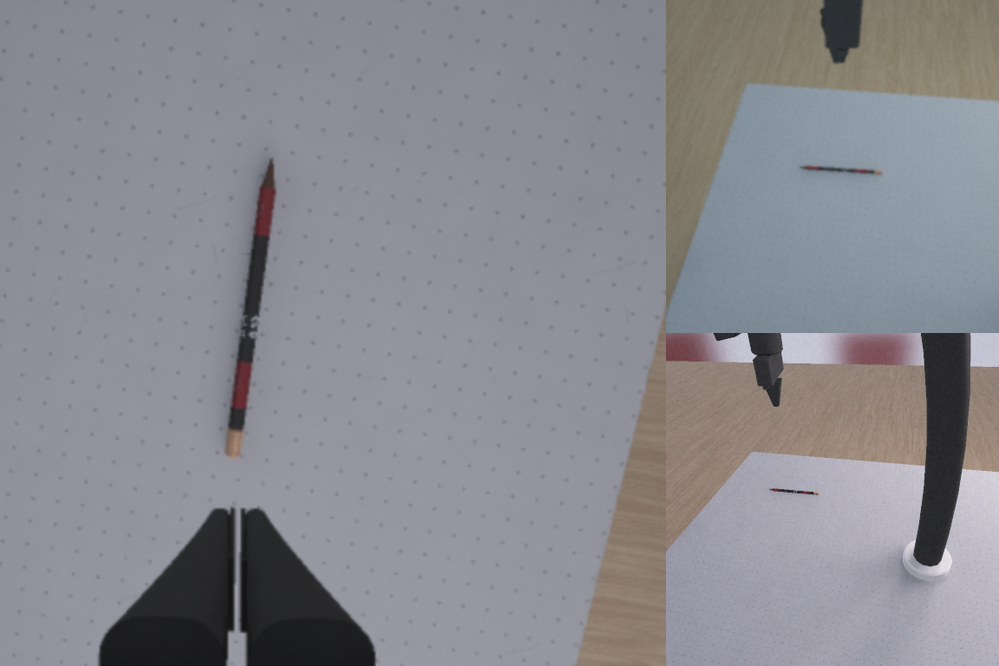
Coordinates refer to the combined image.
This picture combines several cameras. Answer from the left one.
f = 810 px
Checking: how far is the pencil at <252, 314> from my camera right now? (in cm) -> 36.2 cm
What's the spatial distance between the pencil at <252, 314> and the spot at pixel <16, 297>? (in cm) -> 10.8 cm
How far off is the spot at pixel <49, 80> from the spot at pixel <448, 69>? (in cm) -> 17.5 cm
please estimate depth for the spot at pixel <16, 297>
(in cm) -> 35.3 cm
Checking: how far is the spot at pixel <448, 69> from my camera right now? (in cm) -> 35.9 cm
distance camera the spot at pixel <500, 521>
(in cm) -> 40.6 cm
